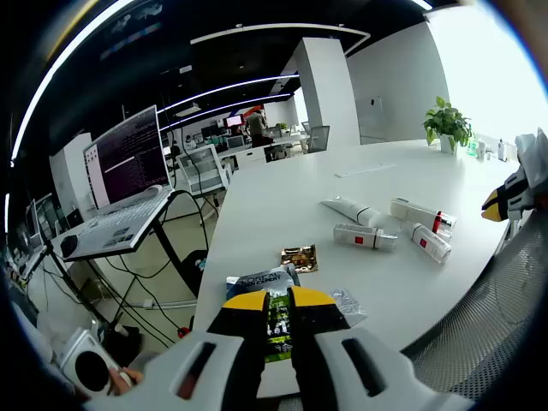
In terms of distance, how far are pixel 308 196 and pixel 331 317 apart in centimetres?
48.5

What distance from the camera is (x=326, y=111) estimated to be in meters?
2.677

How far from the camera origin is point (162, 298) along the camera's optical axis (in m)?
1.149

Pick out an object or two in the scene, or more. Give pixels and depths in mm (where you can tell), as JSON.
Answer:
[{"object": "white tube", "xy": [350, 211], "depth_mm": 381}, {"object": "white tabletop", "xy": [282, 214], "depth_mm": 477}, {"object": "small gold foil packet", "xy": [300, 257], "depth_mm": 312}, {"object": "green-and-black sachet pack", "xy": [273, 300]}, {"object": "clear wrapper", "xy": [347, 301]}]

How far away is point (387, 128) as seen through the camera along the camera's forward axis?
276.0 centimetres

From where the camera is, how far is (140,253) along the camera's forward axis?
182.9 centimetres

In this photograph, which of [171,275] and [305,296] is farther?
[171,275]

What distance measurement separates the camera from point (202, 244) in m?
1.833

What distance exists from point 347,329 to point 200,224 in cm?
243.4

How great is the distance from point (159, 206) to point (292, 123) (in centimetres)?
578.4

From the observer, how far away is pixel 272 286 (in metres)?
0.261

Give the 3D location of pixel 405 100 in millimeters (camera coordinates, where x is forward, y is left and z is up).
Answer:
(2082, -2165, 1772)

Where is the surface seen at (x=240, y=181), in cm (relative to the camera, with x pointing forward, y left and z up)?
(89.5, 18.7, 12.4)

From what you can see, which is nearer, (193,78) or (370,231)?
(370,231)

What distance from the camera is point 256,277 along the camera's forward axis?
0.285 metres

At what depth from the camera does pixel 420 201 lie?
14.67 inches

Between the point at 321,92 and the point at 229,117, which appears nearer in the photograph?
the point at 321,92

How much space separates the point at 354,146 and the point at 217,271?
3.980 ft
